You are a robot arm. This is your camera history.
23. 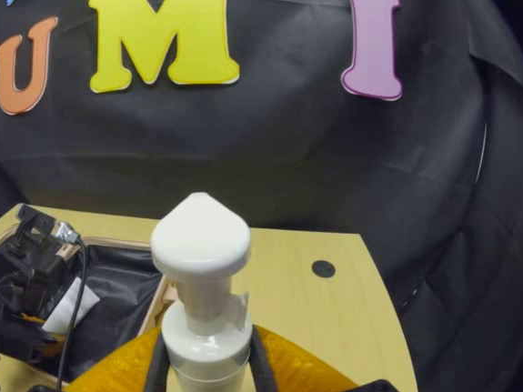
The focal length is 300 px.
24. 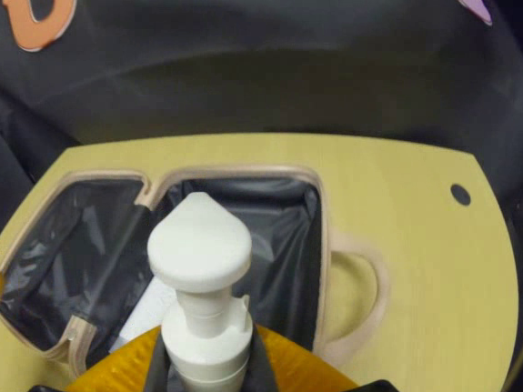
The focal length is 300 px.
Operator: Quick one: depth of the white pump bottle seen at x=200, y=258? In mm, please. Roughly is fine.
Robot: 84
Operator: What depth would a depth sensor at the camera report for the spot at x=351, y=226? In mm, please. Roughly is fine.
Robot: 410
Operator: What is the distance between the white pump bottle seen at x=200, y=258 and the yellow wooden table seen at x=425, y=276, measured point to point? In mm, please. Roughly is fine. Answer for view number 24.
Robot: 359
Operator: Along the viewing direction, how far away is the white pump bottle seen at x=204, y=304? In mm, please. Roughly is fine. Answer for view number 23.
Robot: 96
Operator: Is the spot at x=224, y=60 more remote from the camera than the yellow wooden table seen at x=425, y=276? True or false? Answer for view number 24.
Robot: True.
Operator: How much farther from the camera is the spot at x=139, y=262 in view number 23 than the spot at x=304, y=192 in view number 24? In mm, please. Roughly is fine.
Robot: 122
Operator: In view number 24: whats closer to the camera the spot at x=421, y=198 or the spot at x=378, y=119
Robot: spot at x=421, y=198
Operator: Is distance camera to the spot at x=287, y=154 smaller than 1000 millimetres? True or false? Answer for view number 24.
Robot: True.
